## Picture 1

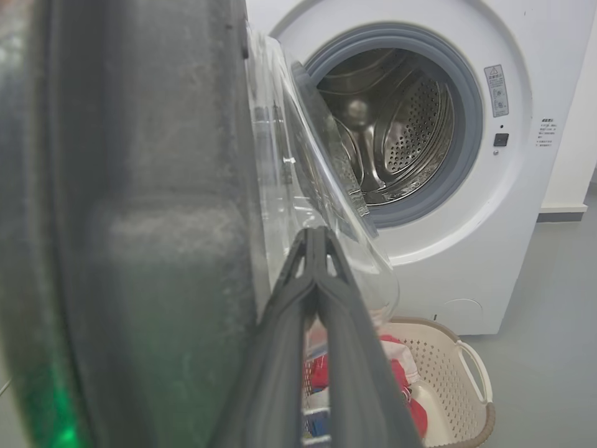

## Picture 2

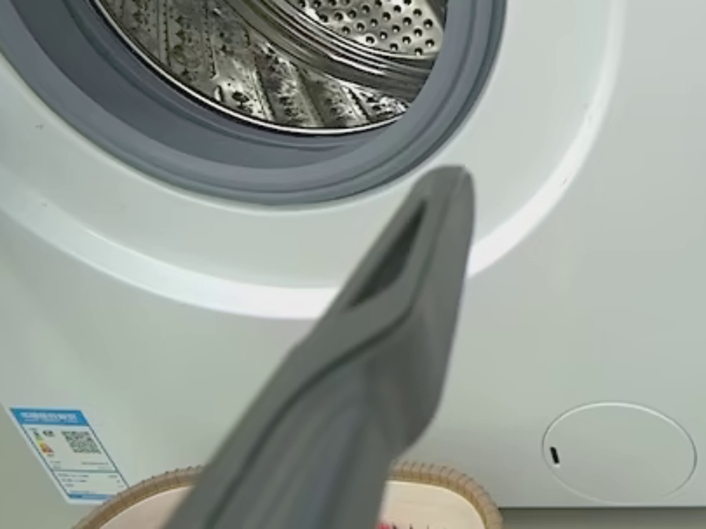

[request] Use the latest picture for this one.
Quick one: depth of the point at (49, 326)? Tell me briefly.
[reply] 74.4cm.
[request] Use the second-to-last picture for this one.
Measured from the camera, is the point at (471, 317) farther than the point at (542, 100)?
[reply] Yes
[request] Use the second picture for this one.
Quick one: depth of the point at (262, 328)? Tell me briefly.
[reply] Looks like 66.9cm.
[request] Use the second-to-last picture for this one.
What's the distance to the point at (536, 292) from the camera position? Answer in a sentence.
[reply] It's 82.3cm away.
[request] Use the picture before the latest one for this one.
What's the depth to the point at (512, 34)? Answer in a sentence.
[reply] That's 39.6cm.
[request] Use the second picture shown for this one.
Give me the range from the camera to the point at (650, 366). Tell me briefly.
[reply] 57.6cm or so.
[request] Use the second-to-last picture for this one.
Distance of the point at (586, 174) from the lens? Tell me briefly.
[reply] 106.4cm, roughly.
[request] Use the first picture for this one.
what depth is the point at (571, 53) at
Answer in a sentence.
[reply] It's about 39.6cm away.
